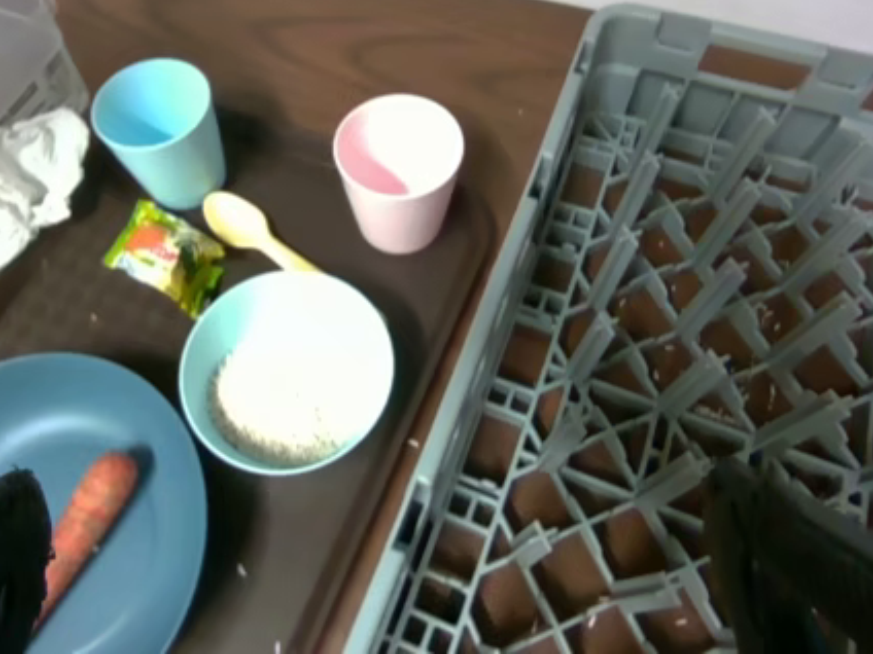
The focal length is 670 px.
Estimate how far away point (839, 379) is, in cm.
38.3
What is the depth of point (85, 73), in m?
0.567
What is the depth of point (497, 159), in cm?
48.9
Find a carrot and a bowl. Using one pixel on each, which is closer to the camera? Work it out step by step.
Carrot: at (106, 488), depth ≈ 36.8 cm
Bowl: at (297, 317), depth ≈ 41.4 cm
Depths: 36.8 < 41.4
Closer: carrot
